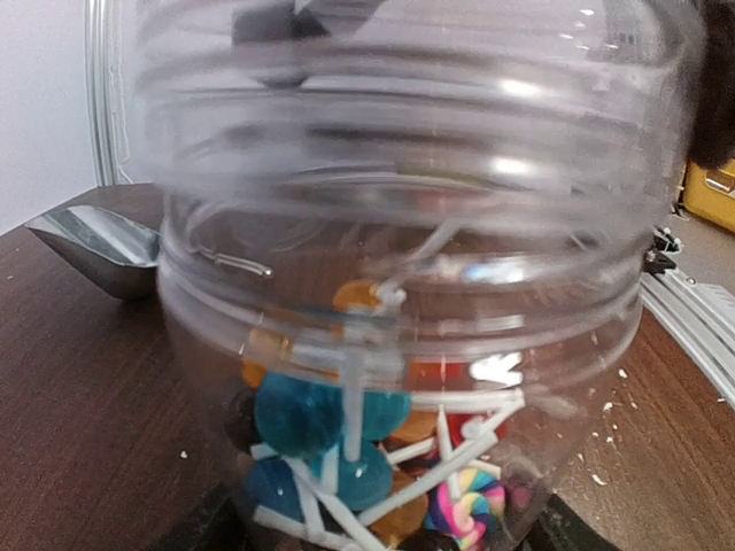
Prompt: How far is pixel (169, 484) from where the picture was taken?
A) 115 mm
B) 39 mm
C) 67 mm
D) 198 mm
Response: A) 115 mm

Prompt: how far between the metal scoop at (98, 239) and pixel (616, 393)
A) 34 mm
B) 316 mm
C) 151 mm
D) 72 mm
Response: B) 316 mm

Prompt: Give me the range from the camera to the metal scoop at (98, 239).
A) 205 mm
B) 105 mm
C) 398 mm
Response: A) 205 mm

